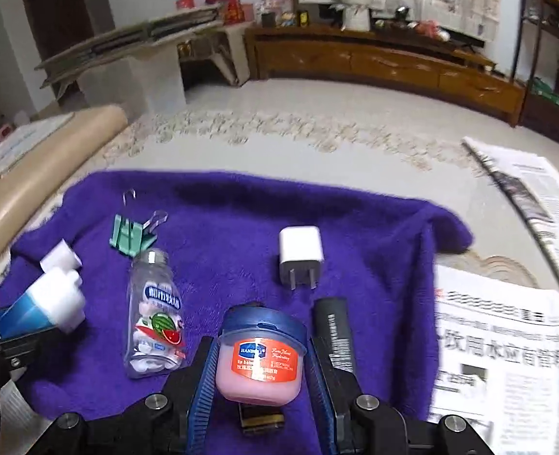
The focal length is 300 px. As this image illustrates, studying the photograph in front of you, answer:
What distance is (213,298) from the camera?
195mm

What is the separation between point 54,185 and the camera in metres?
0.341

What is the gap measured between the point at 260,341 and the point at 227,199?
0.533 ft

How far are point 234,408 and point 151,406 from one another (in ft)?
0.308

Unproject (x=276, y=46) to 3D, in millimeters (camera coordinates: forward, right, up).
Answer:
(1698, -4, 1189)

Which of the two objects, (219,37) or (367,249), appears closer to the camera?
(367,249)

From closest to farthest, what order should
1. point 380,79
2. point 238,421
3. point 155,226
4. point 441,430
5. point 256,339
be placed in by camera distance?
point 441,430 < point 256,339 < point 238,421 < point 155,226 < point 380,79

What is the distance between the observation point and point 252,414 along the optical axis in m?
0.131

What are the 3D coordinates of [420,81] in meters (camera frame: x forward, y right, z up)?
(1.562, 0.877, 0.937)

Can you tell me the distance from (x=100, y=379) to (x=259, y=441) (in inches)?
4.43

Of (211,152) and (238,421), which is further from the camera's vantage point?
(211,152)

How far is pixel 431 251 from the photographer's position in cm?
17.4

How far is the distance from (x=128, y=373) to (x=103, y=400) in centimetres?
2.7

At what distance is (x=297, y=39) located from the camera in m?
1.657

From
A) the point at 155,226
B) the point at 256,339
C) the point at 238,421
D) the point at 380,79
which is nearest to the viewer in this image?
the point at 256,339

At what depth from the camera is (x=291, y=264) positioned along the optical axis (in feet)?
0.609

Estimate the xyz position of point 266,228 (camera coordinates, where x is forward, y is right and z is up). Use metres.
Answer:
(0.238, -0.010, -0.001)

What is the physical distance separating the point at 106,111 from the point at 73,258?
0.347m

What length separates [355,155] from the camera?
1.069 ft

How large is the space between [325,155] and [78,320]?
0.943 feet

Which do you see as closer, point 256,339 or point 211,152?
point 256,339

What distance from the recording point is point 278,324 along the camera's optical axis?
0.361ft

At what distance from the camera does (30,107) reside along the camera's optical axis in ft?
7.576
